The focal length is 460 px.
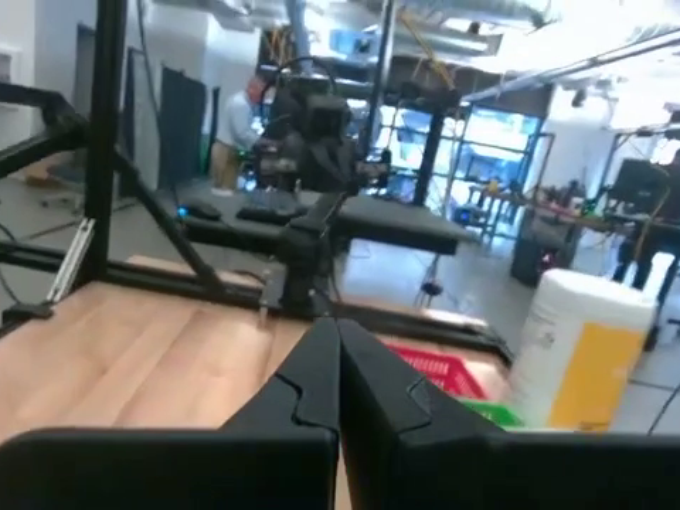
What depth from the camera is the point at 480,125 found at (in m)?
5.09

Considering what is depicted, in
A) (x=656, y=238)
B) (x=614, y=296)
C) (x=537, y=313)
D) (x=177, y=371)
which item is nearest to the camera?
(x=614, y=296)

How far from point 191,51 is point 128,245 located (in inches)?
172.47

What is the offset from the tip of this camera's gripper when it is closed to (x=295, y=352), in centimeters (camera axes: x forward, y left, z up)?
(-2.5, 0.9, 0.1)

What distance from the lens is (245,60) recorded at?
15.832 ft

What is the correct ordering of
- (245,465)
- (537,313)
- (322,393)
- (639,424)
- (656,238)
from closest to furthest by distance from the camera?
1. (245,465)
2. (322,393)
3. (537,313)
4. (639,424)
5. (656,238)

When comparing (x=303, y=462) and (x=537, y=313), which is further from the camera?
(x=537, y=313)

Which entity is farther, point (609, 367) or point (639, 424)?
point (639, 424)

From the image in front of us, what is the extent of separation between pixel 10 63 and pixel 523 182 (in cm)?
517.1

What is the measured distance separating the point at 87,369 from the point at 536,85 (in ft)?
17.63

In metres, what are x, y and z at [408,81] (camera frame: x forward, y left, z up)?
(1.432, -0.206, 0.531)

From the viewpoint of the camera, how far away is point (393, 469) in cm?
6.1

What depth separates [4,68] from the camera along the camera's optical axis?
385.2cm

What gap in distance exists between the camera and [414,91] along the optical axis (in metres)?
1.43

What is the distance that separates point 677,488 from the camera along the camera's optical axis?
0.04m

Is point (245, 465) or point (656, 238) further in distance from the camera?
point (656, 238)

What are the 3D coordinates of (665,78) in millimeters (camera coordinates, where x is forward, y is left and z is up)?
(4807, -3178, 1733)

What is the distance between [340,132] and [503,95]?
4.99 metres

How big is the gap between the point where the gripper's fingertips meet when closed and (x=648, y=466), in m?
0.07

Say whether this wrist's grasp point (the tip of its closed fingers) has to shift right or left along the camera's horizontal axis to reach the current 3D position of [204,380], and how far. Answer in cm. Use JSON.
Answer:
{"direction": "left", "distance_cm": 16.6}

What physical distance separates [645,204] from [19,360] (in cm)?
471.7

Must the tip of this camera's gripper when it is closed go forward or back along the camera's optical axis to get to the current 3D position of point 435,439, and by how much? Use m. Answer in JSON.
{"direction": "back", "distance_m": 0.052}

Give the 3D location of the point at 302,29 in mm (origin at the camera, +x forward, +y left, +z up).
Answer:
(4613, 387, 2276)

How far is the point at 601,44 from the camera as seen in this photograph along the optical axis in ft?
15.71

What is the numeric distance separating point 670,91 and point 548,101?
108.6cm

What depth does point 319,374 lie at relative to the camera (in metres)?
0.07

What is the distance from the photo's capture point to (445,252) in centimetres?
119.8
